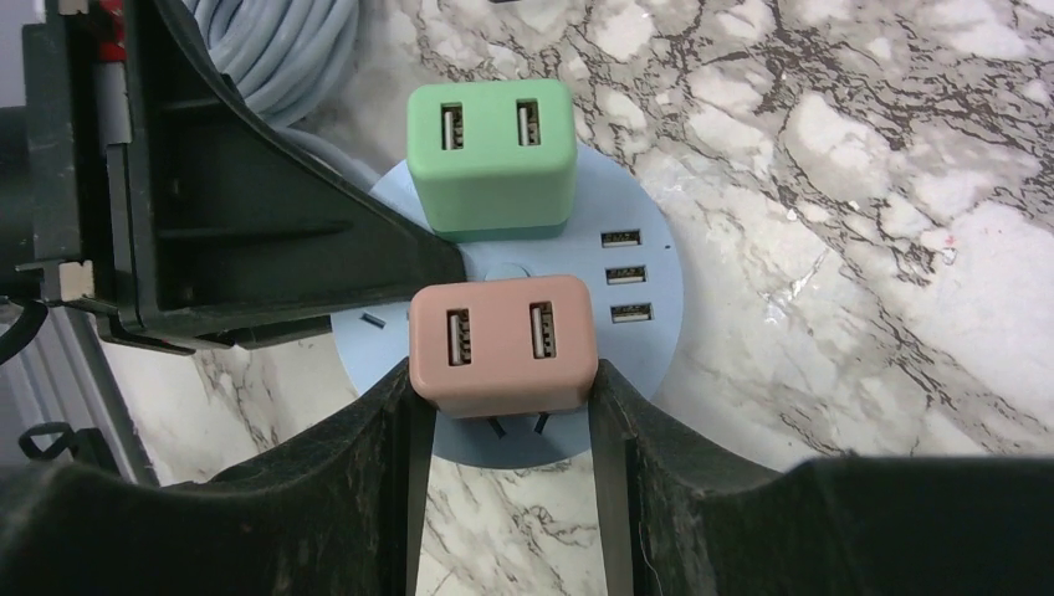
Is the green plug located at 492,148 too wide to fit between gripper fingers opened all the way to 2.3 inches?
no

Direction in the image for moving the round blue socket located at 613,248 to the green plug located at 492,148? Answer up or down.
up

